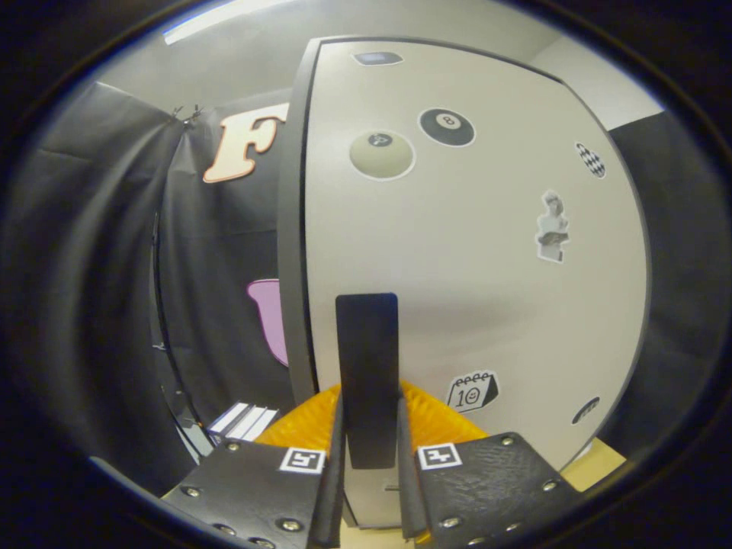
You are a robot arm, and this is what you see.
Q1. What's the z-distance of the surface at (304,142) from the camera (centimeters)? Format: JSON
A1. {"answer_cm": 13.6}

Q2. What's the z-distance of the surface at (344,252) from the camera (centimeters)? Format: JSON
A2. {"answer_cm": 13.1}

Q3. What's the z-distance of the surface at (190,390) from the camera (centimeters)? Format: JSON
A3. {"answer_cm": 58.1}

